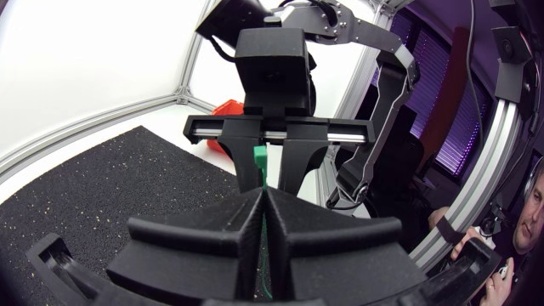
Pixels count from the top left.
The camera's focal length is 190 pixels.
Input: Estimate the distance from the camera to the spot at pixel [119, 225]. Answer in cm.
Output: 23.1 centimeters.
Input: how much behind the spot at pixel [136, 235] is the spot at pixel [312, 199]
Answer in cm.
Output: 51.0 centimeters.
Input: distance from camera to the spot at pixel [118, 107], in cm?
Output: 51.6 centimeters.
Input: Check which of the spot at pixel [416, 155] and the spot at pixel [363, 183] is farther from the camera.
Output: The spot at pixel [416, 155].
